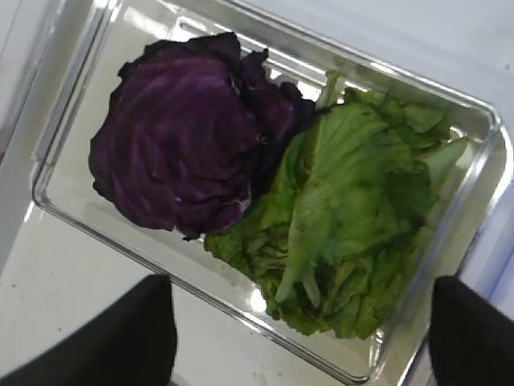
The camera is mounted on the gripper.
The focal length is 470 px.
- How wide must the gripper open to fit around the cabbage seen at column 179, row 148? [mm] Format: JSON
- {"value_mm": 94}
